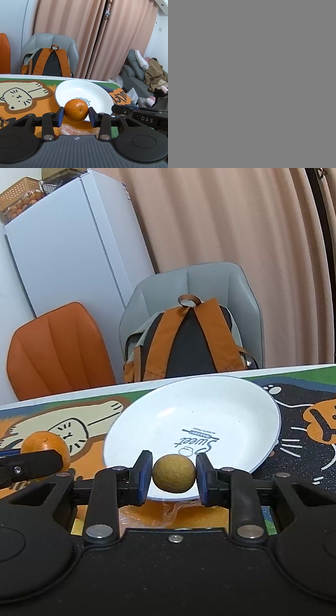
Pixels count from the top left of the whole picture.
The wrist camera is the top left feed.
**Question:** Which would the camera see as farther away: the orange backpack @ 48,63 or the white plate @ 78,89? Use a full sentence.
**Answer:** Of the orange backpack @ 48,63 and the white plate @ 78,89, the one farther from the camera is the orange backpack.

**Question:** Which would the camera see as farther away: pixel 76,7 or the cartoon cat mat @ 13,97? Use a full sentence.
**Answer:** Of pixel 76,7 and the cartoon cat mat @ 13,97, the one farther from the camera is pixel 76,7.

**Question:** Which would the camera see as farther away: pixel 145,20 or pixel 76,80? Use a full sentence.
**Answer:** Of pixel 145,20 and pixel 76,80, the one farther from the camera is pixel 145,20.

**Question:** Which would the camera see as farther away: pixel 54,64 or pixel 107,96? Use a full sentence.
**Answer:** Of pixel 54,64 and pixel 107,96, the one farther from the camera is pixel 54,64.

**Question:** Which would the camera see as farther away: pixel 100,41 or pixel 67,11? Use a full sentence.
**Answer:** Of pixel 100,41 and pixel 67,11, the one farther from the camera is pixel 100,41.

**Question:** Find the distance between the white plate @ 78,89 and the cartoon cat mat @ 13,97. Report lengths in millimetres. Use a full sentence.
**Answer:** Going straight from the white plate @ 78,89 to the cartoon cat mat @ 13,97 covers 250 millimetres.

**Question:** Can you estimate how far the orange backpack @ 48,63 is from pixel 76,7? Report lengths in millimetres. Use a full sentence.
**Answer:** The vector from pixel 76,7 to the orange backpack @ 48,63 has a length of 1077 millimetres.

